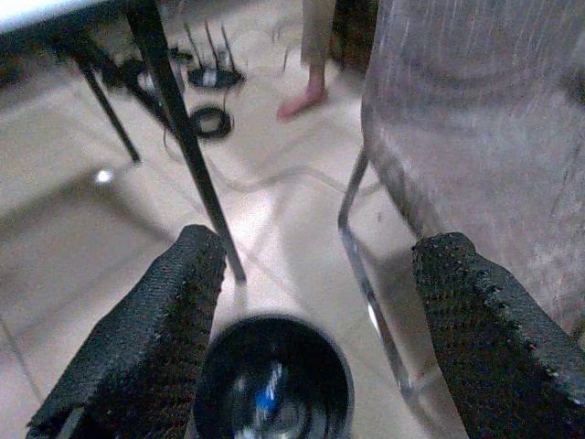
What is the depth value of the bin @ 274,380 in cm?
I'd say 74.5 cm.
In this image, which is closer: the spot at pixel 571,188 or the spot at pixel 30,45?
The closer one is the spot at pixel 30,45.
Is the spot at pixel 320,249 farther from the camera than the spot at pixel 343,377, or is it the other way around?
The spot at pixel 320,249 lies farther out.
